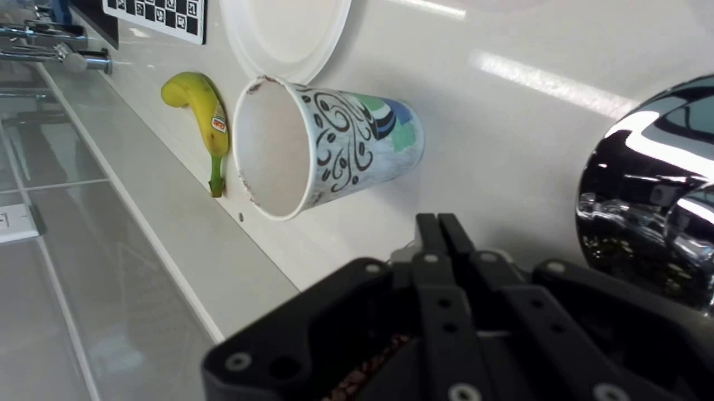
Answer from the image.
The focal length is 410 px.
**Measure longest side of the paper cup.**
4.6 inches.

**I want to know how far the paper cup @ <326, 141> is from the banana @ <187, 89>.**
14.8 inches.

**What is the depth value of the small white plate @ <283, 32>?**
15.8 inches.

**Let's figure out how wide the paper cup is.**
2.7 inches.

